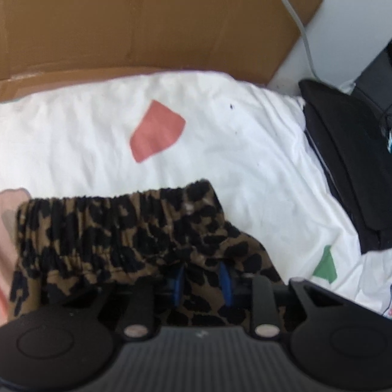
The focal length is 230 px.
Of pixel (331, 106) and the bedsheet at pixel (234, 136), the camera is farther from pixel (331, 106).
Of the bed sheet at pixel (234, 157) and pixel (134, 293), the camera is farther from the bed sheet at pixel (234, 157).
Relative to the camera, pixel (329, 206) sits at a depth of 23.8 centimetres.
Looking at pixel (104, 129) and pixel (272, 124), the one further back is pixel (272, 124).
